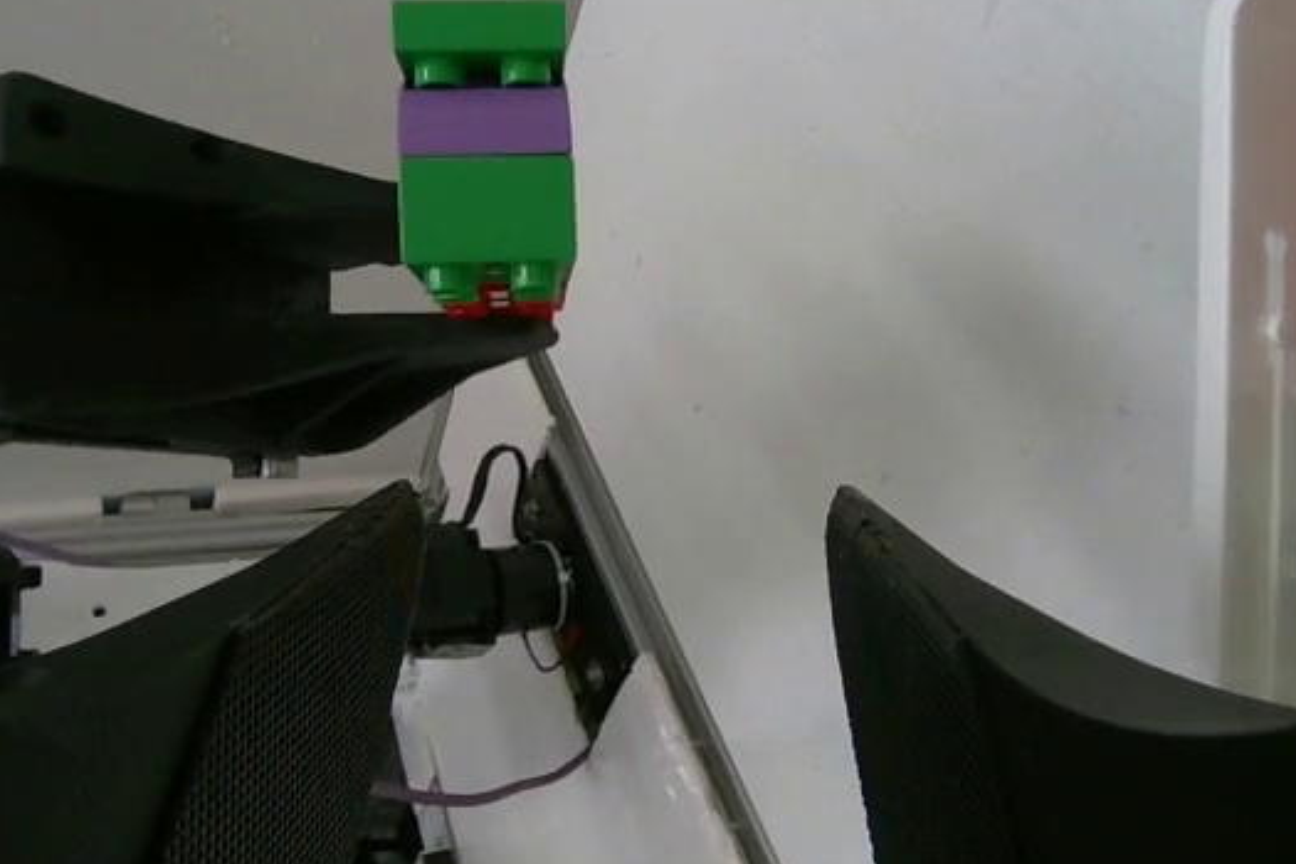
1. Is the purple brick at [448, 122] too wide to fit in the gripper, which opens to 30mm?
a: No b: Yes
a
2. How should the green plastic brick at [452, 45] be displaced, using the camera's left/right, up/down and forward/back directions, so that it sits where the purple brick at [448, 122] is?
left 1mm / down 14mm / forward 1mm
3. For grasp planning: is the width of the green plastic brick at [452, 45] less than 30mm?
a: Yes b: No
a
